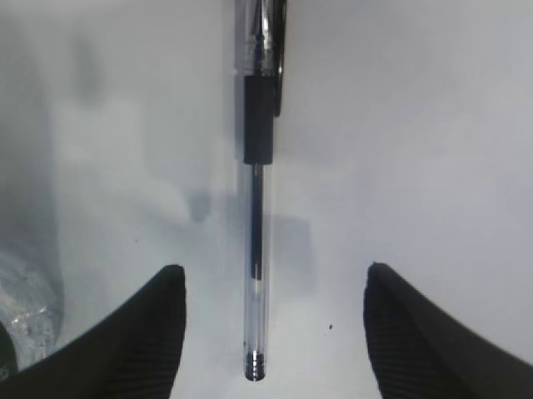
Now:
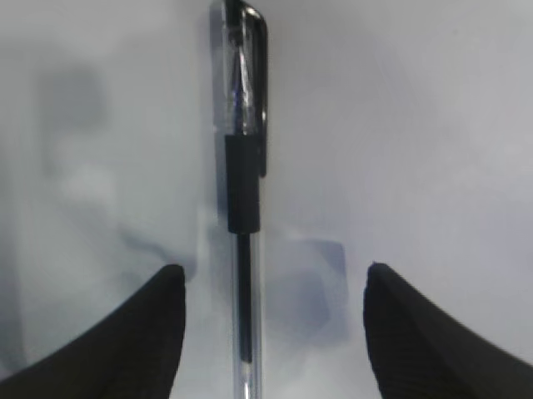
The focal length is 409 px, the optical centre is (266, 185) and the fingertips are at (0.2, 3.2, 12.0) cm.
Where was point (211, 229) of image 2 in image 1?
[228, 159]
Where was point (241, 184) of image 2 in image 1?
[258, 123]
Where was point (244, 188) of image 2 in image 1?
[260, 127]
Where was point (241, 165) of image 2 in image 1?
[258, 105]
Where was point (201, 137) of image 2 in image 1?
[222, 79]
